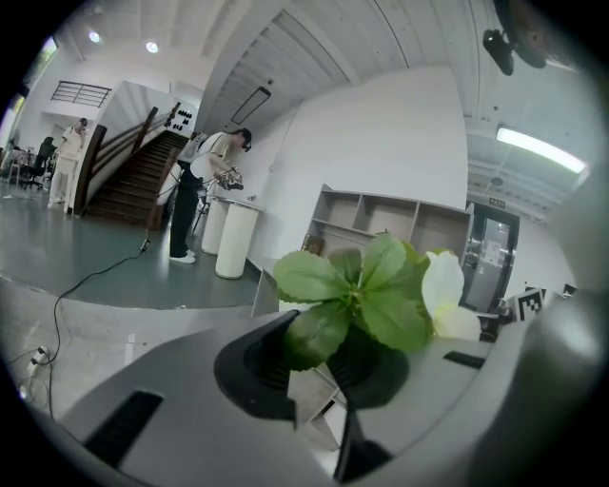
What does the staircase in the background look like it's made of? Dark brown wood
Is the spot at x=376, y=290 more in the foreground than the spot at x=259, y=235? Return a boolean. true
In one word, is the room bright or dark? Bright
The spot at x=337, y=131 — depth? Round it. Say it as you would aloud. one hundred thirteen centimetres
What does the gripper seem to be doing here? It seems to be holding or reaching for a leafy green plant with white petals.
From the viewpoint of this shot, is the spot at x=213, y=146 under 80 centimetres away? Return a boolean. false
